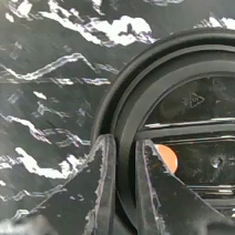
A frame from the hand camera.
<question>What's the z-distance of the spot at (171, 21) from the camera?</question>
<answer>~45.2 centimeters</answer>
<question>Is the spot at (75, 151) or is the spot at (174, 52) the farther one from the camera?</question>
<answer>the spot at (75, 151)</answer>
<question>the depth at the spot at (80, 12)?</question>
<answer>~42.3 centimeters</answer>
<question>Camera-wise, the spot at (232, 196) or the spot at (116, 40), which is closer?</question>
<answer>the spot at (232, 196)</answer>
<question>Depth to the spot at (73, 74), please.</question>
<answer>~42.1 centimeters</answer>
